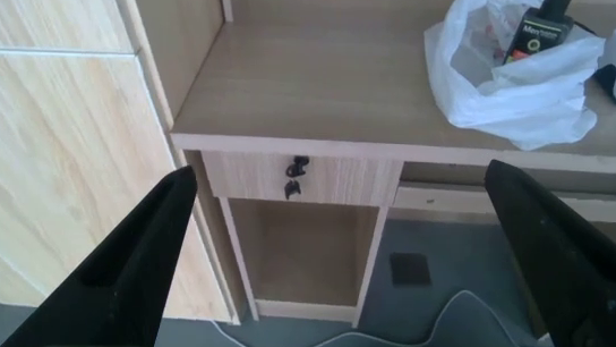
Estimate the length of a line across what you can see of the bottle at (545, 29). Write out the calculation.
Actual size ~ 6.1 cm
Edges: (522, 18), (564, 39)
Size in pixels = sqrt((564 - 522)**2 + (39 - 18)**2) = 47 px
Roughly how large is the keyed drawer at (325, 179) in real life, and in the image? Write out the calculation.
Actual size ~ 28.2 cm
Edges: (207, 173), (396, 184)
Size in pixels = sqrt((396 - 207)**2 + (184 - 173)**2) = 189 px
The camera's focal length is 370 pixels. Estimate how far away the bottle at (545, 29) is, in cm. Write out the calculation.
Distance from the camera = focal length * actual size / size in pixels = 370 * 6.1 / 47 = 48.0 cm
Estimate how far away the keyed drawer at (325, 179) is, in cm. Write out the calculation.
Distance from the camera = focal length * actual size / size in pixels = 370 * 28.2 / 189 = 55.2 cm
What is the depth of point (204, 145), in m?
0.50
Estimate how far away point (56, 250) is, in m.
0.75
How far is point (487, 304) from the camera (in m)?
1.04
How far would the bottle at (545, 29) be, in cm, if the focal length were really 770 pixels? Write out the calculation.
Distance from the camera = focal length * actual size / size in pixels = 770 * 6.1 / 47 = 99.9 cm
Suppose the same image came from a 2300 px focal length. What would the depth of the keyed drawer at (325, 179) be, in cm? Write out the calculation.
Distance from the camera = focal length * actual size / size in pixels = 2300 * 28.2 / 189 = 343.2 cm
